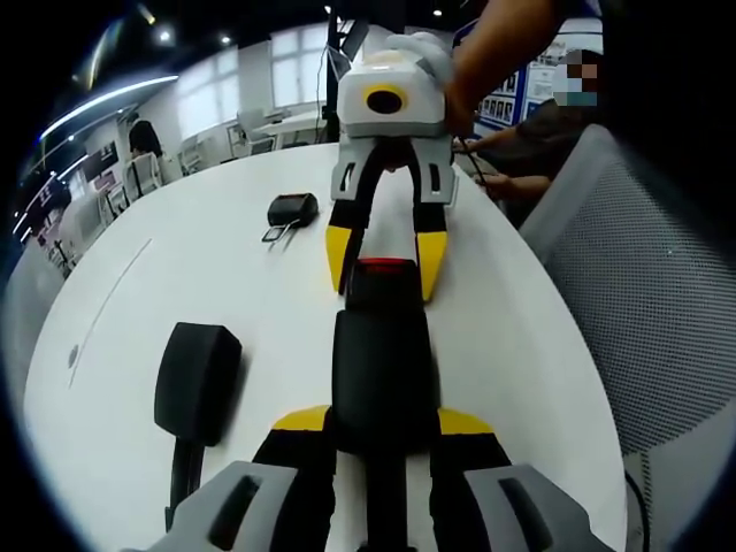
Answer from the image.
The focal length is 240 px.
In this photo, of the point at (567,359) and the point at (545,430), the one closer to the camera is the point at (545,430).
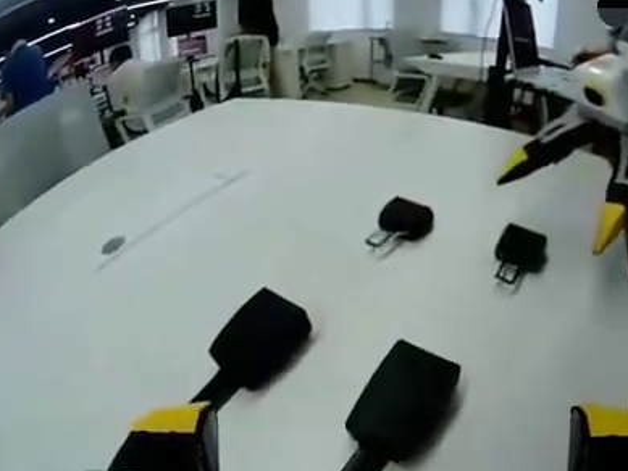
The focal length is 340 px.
In this photo, of the point at (280,128) and the point at (425,173), the one closer to the camera is the point at (425,173).
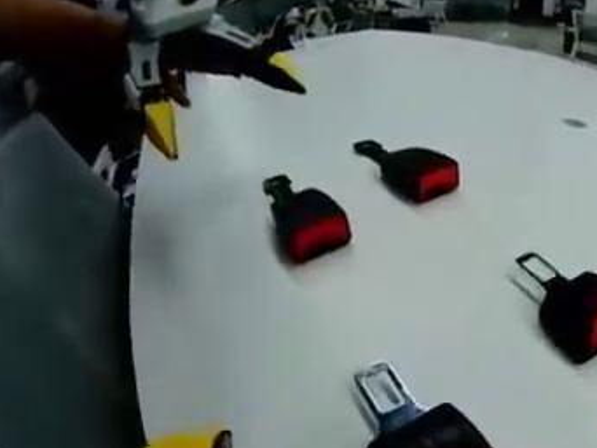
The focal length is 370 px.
In this photo, of the point at (522,77) and the point at (369,189), the one closer to the camera is the point at (369,189).
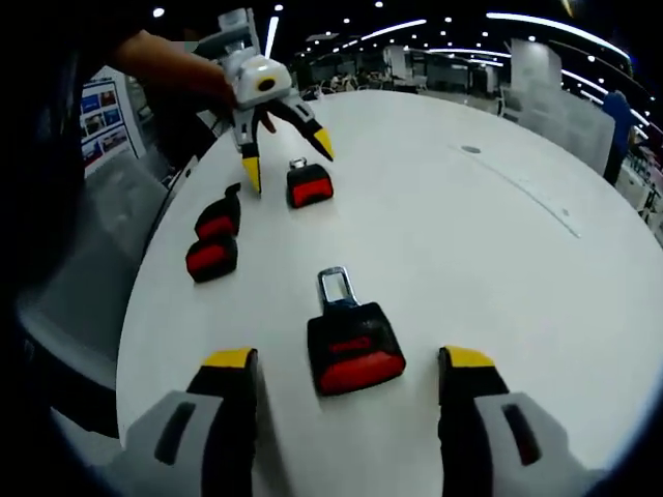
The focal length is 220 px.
In this photo, of the point at (433,280) and the point at (333,413), the one closer to the camera is the point at (333,413).
